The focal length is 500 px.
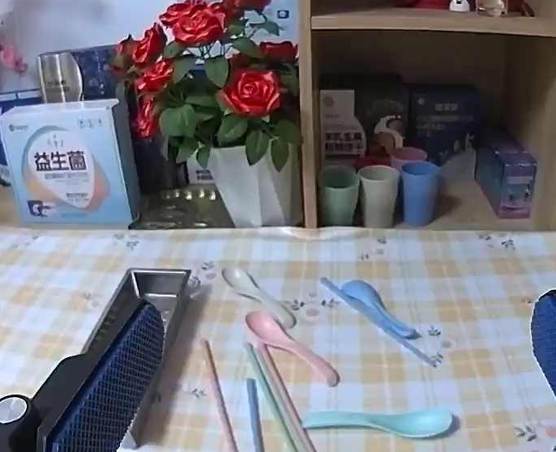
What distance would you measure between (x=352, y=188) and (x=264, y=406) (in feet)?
1.38

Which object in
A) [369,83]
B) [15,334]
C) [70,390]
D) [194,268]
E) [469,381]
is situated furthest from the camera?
[369,83]

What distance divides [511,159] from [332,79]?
0.39 meters

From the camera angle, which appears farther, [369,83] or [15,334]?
[369,83]

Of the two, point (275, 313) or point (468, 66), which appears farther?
point (468, 66)

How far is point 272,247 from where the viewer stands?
802 millimetres

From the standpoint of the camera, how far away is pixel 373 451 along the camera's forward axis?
0.45 metres

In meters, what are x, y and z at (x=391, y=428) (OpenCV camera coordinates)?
(0.108, 0.206, 0.466)

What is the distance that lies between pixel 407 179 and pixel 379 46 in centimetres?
33.3

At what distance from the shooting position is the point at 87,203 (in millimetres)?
956

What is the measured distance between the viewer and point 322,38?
1.00 meters

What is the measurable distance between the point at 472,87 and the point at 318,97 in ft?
1.30

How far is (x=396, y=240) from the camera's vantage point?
0.80 m

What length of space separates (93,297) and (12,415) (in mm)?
675

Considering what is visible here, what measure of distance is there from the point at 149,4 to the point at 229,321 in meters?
0.77

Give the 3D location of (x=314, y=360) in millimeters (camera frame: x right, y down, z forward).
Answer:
(38, 154, 556)

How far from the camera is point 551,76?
2.408 feet

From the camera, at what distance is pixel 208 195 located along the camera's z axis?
1.05 meters

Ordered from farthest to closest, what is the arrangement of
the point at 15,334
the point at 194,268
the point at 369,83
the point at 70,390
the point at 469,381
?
1. the point at 369,83
2. the point at 194,268
3. the point at 15,334
4. the point at 469,381
5. the point at 70,390

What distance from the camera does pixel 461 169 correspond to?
1.03m

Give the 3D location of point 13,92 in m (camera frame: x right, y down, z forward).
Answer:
(-0.692, -0.319, 1.131)

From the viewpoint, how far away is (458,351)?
56.2 cm
